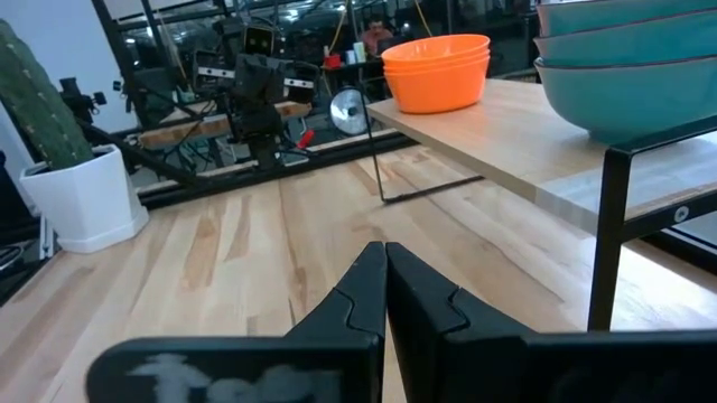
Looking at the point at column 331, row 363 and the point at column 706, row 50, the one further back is the point at column 706, row 50.
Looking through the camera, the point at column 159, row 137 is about 160.1 cm away.
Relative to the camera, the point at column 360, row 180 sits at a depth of 66.2 cm.
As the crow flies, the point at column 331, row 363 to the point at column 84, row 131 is 76.8 cm.
